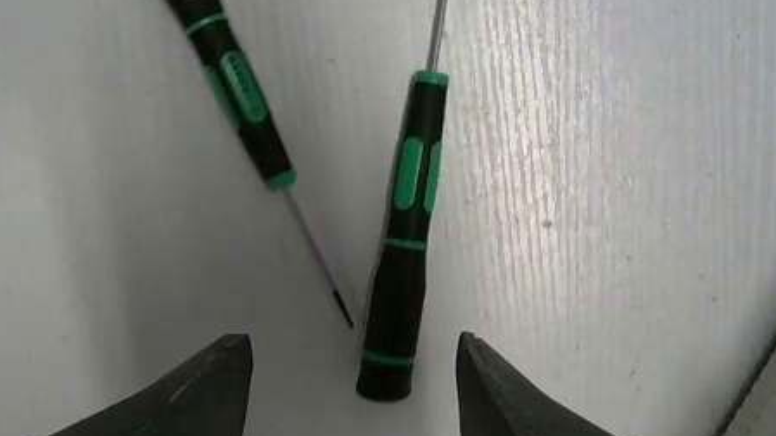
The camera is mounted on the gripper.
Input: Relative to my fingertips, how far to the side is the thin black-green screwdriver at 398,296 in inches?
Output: 0.4 inches to the right
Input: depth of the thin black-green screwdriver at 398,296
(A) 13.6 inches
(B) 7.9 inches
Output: (B)
